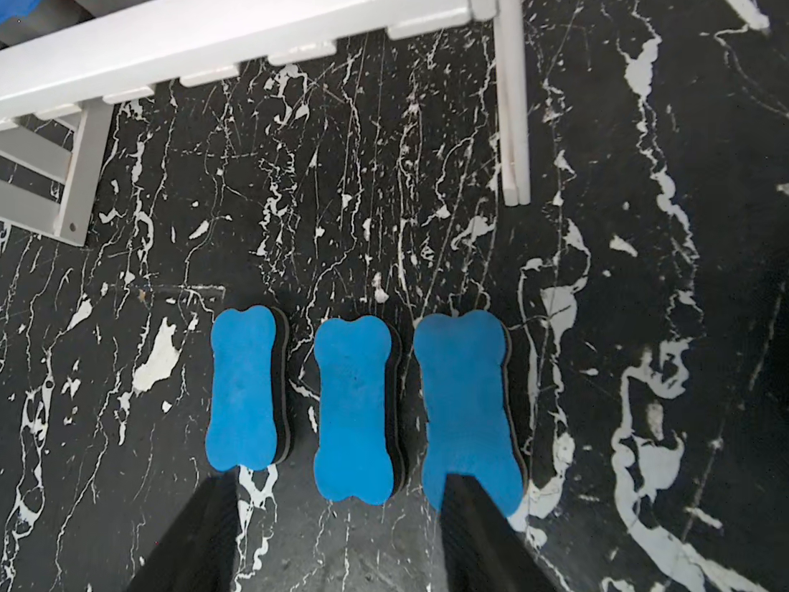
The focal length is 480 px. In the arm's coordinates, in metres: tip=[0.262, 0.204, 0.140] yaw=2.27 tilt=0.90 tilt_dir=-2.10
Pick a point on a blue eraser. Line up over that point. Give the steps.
Blue eraser: at (353, 346)
Where the gripper would land: (452, 462)
Gap right in the picture ~ -0.041 m
Gap up in the picture ~ 0.043 m
Picture right, in the arm's axes = (cos(yaw), sin(yaw)) = (cos(2.27), sin(2.27)) = (-0.644, 0.765)
Picture up, in the arm's axes = (-sin(yaw), cos(yaw)) = (-0.765, -0.644)
Move = gap right * picture right + gap up * picture up = -0.041 * (-0.644, 0.765) + 0.043 * (-0.765, -0.644) = (-0.006, -0.059) m
New position = tip + move = (0.262, 0.204) + (-0.006, -0.059) = (0.256, 0.145) m
Distance to move = sqrt((-0.006)**2 + (-0.059)**2) = 0.059 m
Lined up already (within 0.02 m)? 0.059 >= 0.02, so no
